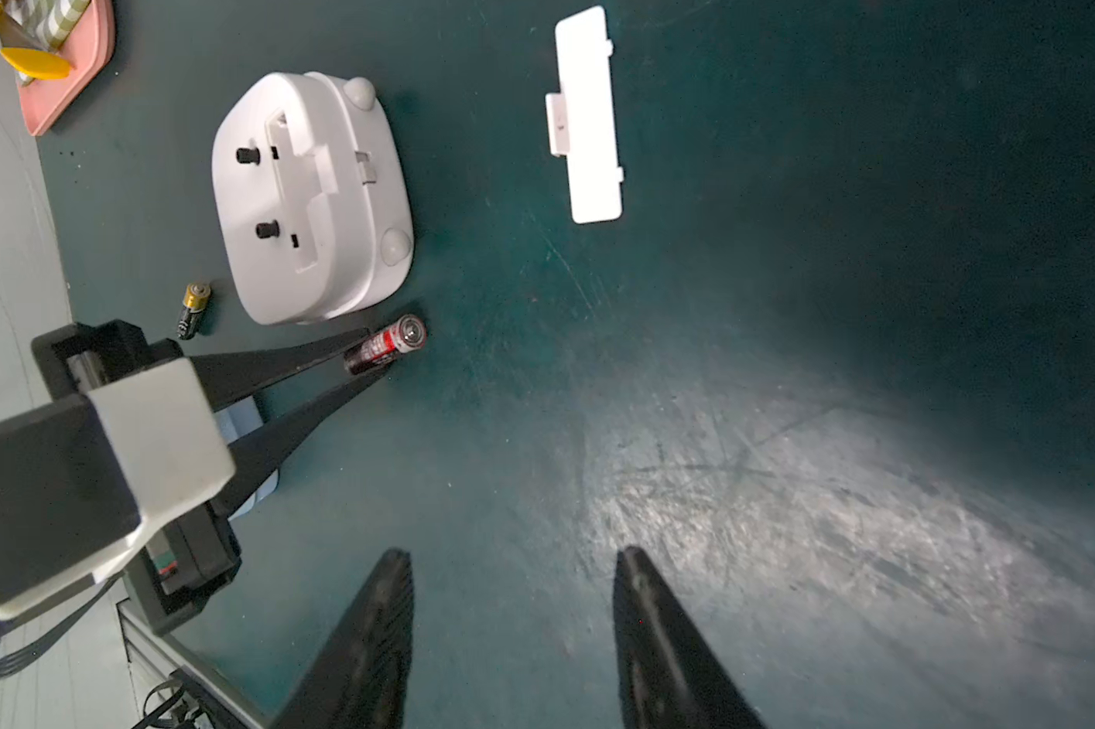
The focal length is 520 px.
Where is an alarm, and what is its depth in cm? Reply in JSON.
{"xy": [306, 194], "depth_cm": 19.2}
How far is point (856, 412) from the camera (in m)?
0.127
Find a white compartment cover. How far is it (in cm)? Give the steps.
Pixel: (585, 113)
Endpoints: (547, 118), (614, 112)
Size in pixels = √((614 − 547)² + (118 − 112)²) = 67 px
Actual size ≈ 2.1 cm
Distance from the camera = focal length × actual size / size in pixels = 520 × 2.1 / 67 = 16.3 cm
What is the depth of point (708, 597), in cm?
15.5
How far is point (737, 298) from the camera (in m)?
0.141
